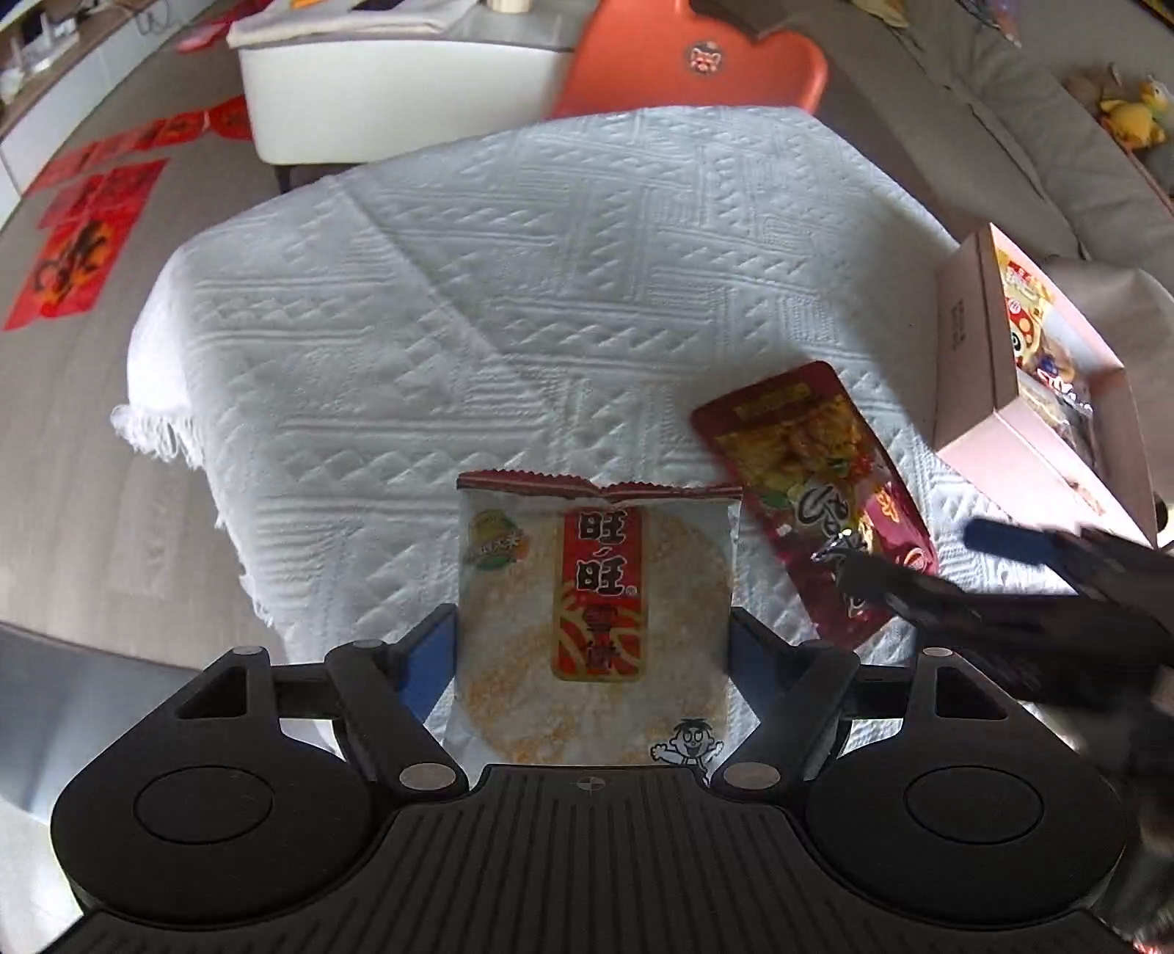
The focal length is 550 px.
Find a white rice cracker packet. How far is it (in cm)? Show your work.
Pixel: (593, 637)
Endpoints: (459, 623), (727, 637)
Size in the image = sqrt((727 - 459)^2 + (637 - 623)^2) = 268 px
Real size ≈ 6.5 cm
Depth = focal length * real size / size in the image = 550 * 6.5 / 268 = 13.3 cm
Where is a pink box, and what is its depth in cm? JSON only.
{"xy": [988, 435], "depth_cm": 23.5}
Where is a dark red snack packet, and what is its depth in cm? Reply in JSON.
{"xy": [825, 492], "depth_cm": 22.1}
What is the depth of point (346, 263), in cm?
23.0
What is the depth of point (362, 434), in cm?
20.2
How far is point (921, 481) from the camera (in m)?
0.26
